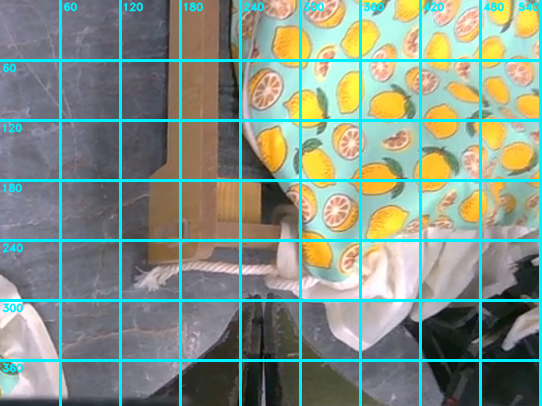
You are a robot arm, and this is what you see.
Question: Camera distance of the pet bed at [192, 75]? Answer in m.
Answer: about 0.29 m

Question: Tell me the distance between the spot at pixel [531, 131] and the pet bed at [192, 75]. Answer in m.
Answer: about 0.21 m

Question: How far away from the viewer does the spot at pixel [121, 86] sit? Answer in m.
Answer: about 0.37 m

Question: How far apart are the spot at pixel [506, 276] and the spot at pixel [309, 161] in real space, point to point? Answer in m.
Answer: about 0.17 m

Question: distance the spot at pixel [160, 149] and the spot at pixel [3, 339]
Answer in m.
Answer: about 0.16 m

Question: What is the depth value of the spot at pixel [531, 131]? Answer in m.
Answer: about 0.33 m

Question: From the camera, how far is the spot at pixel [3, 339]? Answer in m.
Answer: about 0.28 m

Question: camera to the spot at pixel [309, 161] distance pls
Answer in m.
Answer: about 0.27 m

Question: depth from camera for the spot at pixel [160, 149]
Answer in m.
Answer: about 0.38 m

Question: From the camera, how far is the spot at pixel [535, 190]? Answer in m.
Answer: about 0.34 m

